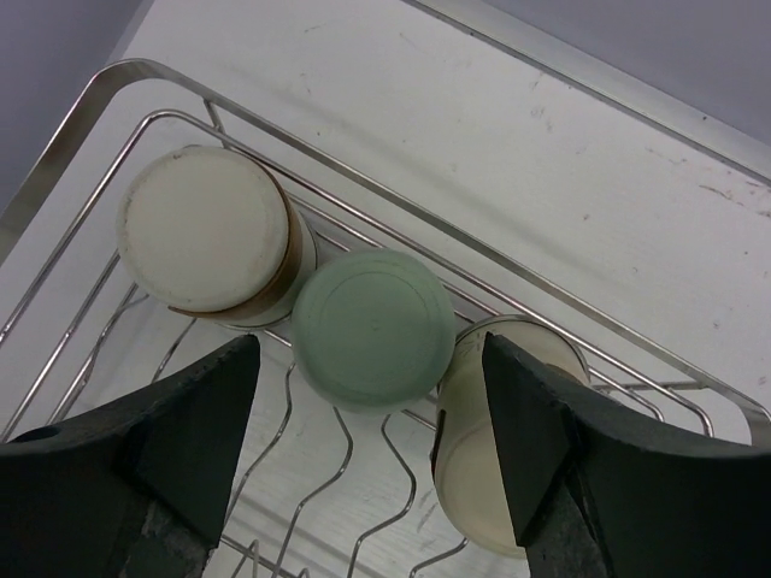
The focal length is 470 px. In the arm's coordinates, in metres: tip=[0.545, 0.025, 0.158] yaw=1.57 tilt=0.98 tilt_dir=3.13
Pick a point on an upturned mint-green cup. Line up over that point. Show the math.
Upturned mint-green cup: at (374, 328)
Going straight down, the gripper lands at: (367, 369)
Error right in the picture ≈ 0.002 m
Error up in the picture ≈ 0.014 m
Picture right, in the arm's axes = (cos(yaw), sin(yaw)) = (cos(1.57), sin(1.57)) = (0.001, 1.000)
Picture up, in the arm's axes = (-sin(yaw), cos(yaw)) = (-1.000, 0.001)
Move = error right · picture right + error up · picture up = 0.002 · (0.001, 1.000) + 0.014 · (-1.000, 0.001) = (-0.014, 0.002) m
Goal = tip + move = (0.545, 0.025) + (-0.014, 0.002) = (0.531, 0.027) m
Distance to move = √((-0.014)² + 0.002²) = 0.014 m
Lined up before moving (within 0.02 m)? 0.014 < 0.02, so yes
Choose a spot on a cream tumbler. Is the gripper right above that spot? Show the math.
Cream tumbler: at (470, 476)
Going straight down, the gripper lands at: (367, 369)
Error right in the picture ≈ 0.037 m
Error up in the picture ≈ -0.038 m
Picture right, in the arm's axes = (cos(yaw), sin(yaw)) = (cos(1.57), sin(1.57)) = (0.001, 1.000)
Picture up, in the arm's axes = (-sin(yaw), cos(yaw)) = (-1.000, 0.001)
Move = error right · picture right + error up · picture up = 0.037 · (0.001, 1.000) + (-0.038) · (-1.000, 0.001) = (0.038, 0.037) m
Goal = tip + move = (0.545, 0.025) + (0.038, 0.037) = (0.583, 0.062) m
Distance to move = √(0.038² + 0.037²) = 0.053 m
Lined up (within 0.02 m)? 0.053 ≥ 0.02, so no
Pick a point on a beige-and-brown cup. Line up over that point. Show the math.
Beige-and-brown cup: at (206, 235)
Going straight down, the gripper lands at: (367, 369)
Error right in the picture ≈ -0.061 m
Error up in the picture ≈ 0.049 m
Picture right, in the arm's axes = (cos(yaw), sin(yaw)) = (cos(1.57), sin(1.57)) = (0.001, 1.000)
Picture up, in the arm's axes = (-sin(yaw), cos(yaw)) = (-1.000, 0.001)
Move = error right · picture right + error up · picture up = -0.061 · (0.001, 1.000) + 0.049 · (-1.000, 0.001) = (-0.049, -0.061) m
Goal = tip + move = (0.545, 0.025) + (-0.049, -0.061) = (0.496, -0.036) m
Distance to move = √((-0.049)² + (-0.061)²) = 0.078 m
Lined up before moving (within 0.02 m)? 0.078 ≥ 0.02, so no
